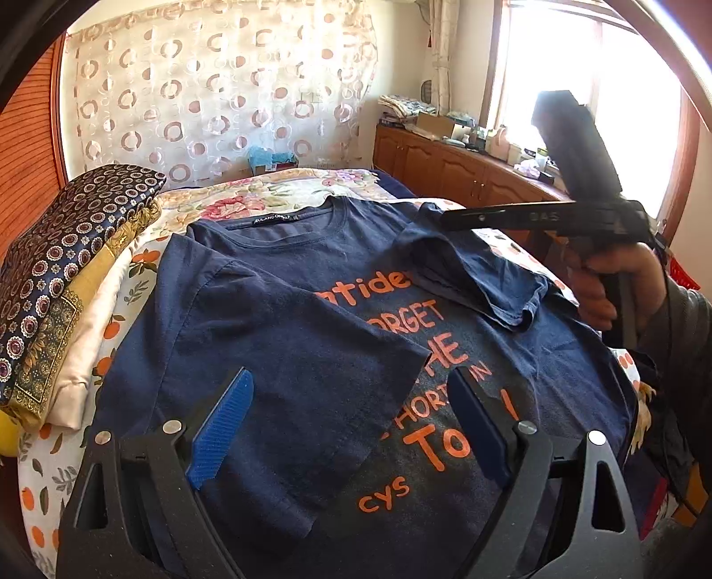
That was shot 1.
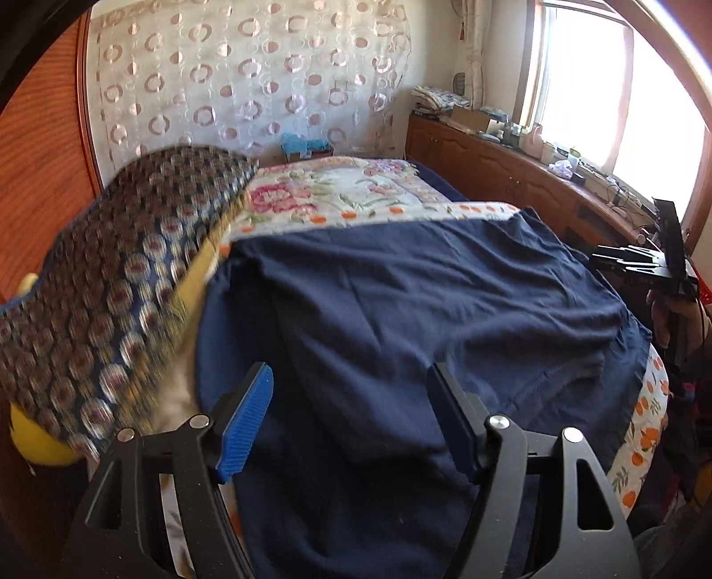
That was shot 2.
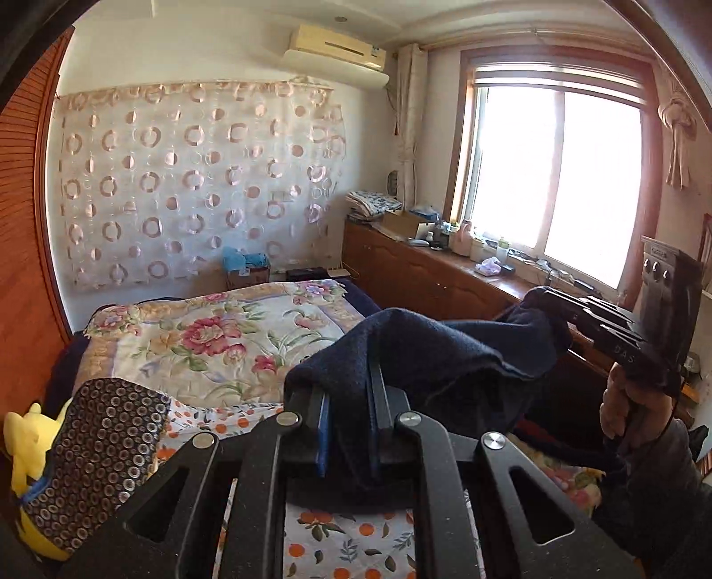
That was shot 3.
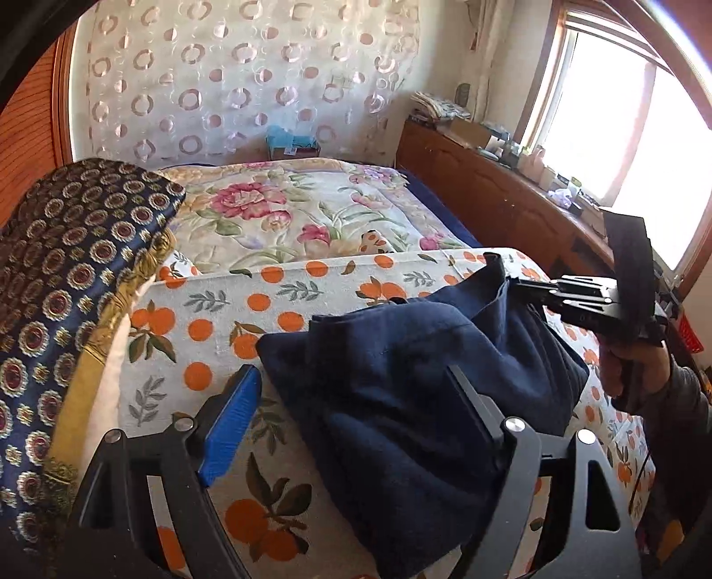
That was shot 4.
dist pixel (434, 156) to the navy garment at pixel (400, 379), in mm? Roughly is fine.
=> 1902
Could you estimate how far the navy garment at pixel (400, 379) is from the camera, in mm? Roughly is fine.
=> 140
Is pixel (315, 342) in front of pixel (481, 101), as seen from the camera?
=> Yes.
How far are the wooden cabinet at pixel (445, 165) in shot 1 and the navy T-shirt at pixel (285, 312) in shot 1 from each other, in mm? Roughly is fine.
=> 1667
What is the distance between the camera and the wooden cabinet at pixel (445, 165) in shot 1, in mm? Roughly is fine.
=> 1494
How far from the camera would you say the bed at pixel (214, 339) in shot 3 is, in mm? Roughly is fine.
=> 1012
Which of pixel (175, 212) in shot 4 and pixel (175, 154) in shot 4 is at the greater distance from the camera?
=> pixel (175, 154) in shot 4
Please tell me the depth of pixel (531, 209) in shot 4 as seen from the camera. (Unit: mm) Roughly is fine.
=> 1116
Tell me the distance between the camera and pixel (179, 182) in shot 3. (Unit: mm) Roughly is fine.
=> 1475
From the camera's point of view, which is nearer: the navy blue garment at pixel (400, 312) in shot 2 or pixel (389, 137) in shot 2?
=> navy blue garment at pixel (400, 312) in shot 2
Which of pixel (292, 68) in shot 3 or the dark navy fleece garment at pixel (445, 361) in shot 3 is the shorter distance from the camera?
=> dark navy fleece garment at pixel (445, 361) in shot 3
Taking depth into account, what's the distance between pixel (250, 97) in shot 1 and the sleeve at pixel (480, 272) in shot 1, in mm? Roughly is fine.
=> 1951
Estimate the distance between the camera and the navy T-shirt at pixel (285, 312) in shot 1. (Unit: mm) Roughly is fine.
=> 212
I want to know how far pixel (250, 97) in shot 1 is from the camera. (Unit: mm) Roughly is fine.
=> 1417
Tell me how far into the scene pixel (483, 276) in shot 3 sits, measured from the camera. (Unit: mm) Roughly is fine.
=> 1395
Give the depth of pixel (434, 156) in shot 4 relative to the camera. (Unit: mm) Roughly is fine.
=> 1641
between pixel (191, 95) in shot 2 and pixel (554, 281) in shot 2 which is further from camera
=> pixel (191, 95) in shot 2
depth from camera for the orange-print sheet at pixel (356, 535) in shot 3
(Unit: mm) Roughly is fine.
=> 267
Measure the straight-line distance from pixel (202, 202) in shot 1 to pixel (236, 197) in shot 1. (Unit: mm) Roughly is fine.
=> 156
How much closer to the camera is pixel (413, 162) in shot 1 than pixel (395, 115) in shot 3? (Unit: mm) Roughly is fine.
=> 343
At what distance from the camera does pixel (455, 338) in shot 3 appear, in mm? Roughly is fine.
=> 128
